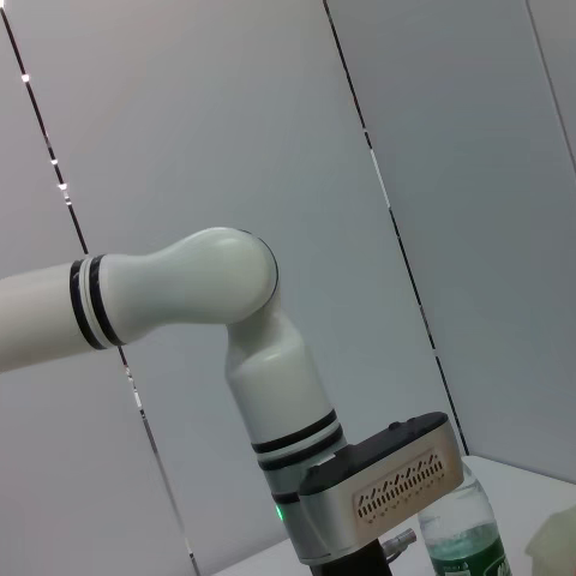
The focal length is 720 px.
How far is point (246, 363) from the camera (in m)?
0.467
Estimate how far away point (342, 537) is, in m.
0.437
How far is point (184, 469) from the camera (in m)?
0.925
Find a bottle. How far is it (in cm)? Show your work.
Position in the image: (465, 543)
Endpoints: (422, 537), (494, 516)
Apparent size = sqrt((494 - 422)^2 + (537 - 516)^2) = 75 px
Physical size: about 6.0 cm
Depth = focal length * physical size / apparent size = 720 * 6.0 / 75 = 57.6 cm
